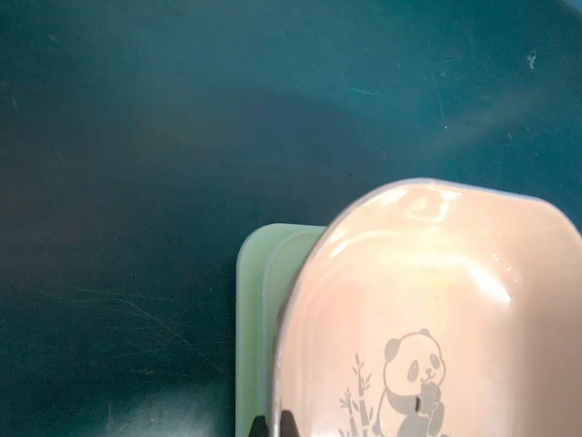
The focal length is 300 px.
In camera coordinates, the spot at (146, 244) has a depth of five inches.
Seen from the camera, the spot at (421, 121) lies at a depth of nine inches.
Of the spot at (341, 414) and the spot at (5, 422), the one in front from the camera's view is the spot at (5, 422).
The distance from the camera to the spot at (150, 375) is five inches.
